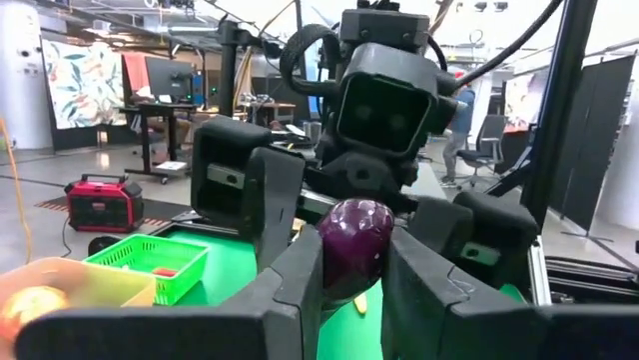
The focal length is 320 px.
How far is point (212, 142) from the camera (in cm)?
17.3
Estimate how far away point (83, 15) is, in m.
4.80
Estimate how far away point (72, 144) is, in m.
4.70
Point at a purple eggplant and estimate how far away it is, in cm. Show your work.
Position in the image: (354, 243)
Endpoints: (353, 198), (362, 292)
Span in the image = √((362 - 353)² + (292 - 198)²) = 94 px
True span ≈ 2.8 cm
Depth = focal length × true span / span in the image = 320 × 2.8 / 94 = 9.5 cm
